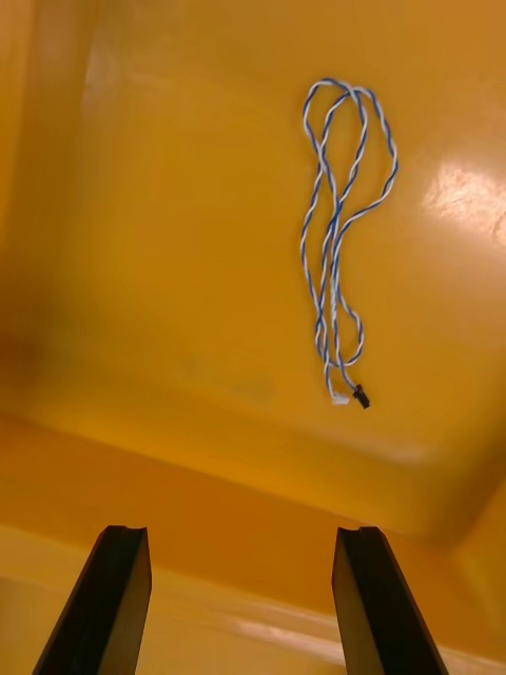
| nearer to lens (the spot at [333, 276] / the spot at [417, 476]) | The spot at [333, 276] |
| the spot at [98, 342] observed depth | 21.6 centimeters |
| camera-to-spot at [178, 502] distance | 22.3 centimeters |
| depth reading for the spot at [75, 151] | 18.4 centimeters |
